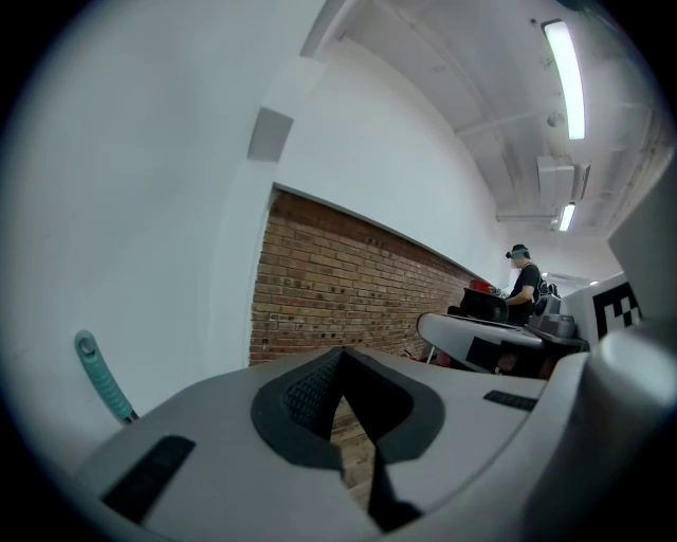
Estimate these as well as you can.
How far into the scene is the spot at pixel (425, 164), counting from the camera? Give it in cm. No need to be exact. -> 118 centimeters.
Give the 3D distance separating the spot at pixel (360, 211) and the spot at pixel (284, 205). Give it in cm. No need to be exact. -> 46 centimeters.
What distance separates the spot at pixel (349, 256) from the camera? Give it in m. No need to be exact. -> 1.12 meters.
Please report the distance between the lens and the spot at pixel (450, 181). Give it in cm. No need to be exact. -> 139 centimeters.
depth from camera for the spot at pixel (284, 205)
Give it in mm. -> 873 millimeters.
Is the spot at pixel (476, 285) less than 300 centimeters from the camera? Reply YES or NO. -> YES.
